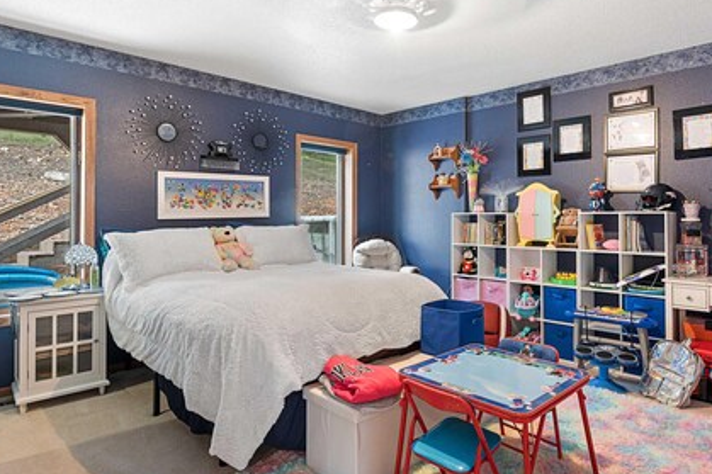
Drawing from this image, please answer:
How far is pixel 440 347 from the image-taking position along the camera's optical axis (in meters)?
2.46

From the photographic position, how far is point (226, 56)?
3.93 metres

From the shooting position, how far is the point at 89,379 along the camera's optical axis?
3423mm

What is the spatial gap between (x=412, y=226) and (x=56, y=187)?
3510 mm

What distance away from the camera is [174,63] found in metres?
4.17

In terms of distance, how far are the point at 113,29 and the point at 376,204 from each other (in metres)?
3.34

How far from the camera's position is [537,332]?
4319 millimetres

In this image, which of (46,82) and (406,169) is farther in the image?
(406,169)

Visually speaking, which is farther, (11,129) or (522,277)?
(522,277)

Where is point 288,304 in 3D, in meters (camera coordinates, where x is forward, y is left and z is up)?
(2.46, 0.34, -0.35)

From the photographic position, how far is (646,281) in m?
3.69

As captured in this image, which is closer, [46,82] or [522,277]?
[46,82]

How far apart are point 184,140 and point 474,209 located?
9.32 feet

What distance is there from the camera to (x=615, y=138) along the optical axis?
391 centimetres

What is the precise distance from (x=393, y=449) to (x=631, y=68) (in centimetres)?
360

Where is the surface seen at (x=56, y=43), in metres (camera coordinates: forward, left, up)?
(3.63, 2.19, 1.44)

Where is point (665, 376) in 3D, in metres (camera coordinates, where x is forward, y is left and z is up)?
(3.12, -2.13, -0.96)

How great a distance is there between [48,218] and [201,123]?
144cm

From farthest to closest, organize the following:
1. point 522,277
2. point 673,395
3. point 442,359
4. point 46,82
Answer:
point 522,277
point 46,82
point 673,395
point 442,359

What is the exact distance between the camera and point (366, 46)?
360 centimetres

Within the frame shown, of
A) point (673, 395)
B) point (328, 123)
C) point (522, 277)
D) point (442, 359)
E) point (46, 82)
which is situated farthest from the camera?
point (328, 123)

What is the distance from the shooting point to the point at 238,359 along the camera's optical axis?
2.23 m

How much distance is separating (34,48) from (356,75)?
2.44 meters
